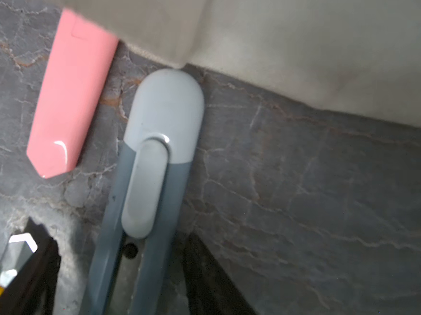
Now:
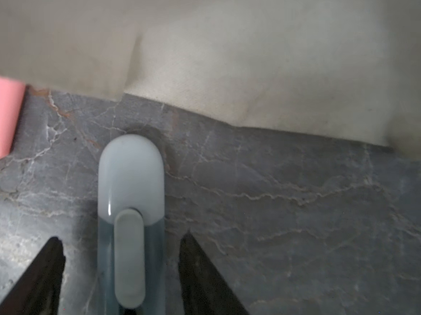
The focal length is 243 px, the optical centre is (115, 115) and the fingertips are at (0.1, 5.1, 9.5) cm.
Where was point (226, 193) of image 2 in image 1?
[332, 234]
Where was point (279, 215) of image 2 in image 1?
[407, 270]
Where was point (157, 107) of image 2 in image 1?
[245, 125]
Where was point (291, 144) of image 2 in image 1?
out of view
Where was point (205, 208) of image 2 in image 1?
[303, 249]
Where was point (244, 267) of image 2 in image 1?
out of view
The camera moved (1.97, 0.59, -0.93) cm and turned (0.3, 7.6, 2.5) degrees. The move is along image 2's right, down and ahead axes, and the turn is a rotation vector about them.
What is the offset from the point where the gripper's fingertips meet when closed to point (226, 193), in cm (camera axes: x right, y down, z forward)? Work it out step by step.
Match in image 1: (332, 234)
Lens distortion: small
Corrected for the turn = (332, 234) rotated by (-0.3, -7.6, -2.5) degrees = (285, 216)
Shift in x = 285 - 226 = 59 px
Pixels from centre = 285 - 115 = 170 px
Depth = (focal length * move right - pixels from centre * move ahead) / shift = (243 * 1.97 - 170 * (-0.93)) / 59 = (478.71 - (-158.1)) / 59 = 636.81 / 59 = 10.8 cm
Right of the camera: about 4.9 cm
Down from the camera: about 3.2 cm
From the fingertips = (right, down, depth) - fingertips = (4.9, 3.2, 10.8) - (0.1, 5.1, 9.5) = (4.8, -1.9, 1.3) cm
Between the fingers? no
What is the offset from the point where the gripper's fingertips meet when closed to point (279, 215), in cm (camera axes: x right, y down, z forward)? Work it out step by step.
Match in image 1: (407, 270)
Lens distortion: small
Corrected for the turn = (407, 270) rotated by (-0.3, -7.6, -2.5) degrees = (345, 241)
Shift in x = 345 - 279 = 66 px
Pixels from centre = 345 - 115 = 230 px
Depth = (focal length * move right - pixels from centre * move ahead) / shift = (243 * 1.97 - 230 * (-0.93)) / 66 = (478.71 - (-213.9)) / 66 = 692.61 / 66 = 10.5 cm
Right of the camera: about 7.1 cm
Down from the camera: about 4.0 cm
From the fingertips = (right, down, depth) - fingertips = (7.1, 4.0, 10.5) - (0.1, 5.1, 9.5) = (7.0, -1.1, 1.0) cm
Between the fingers? no
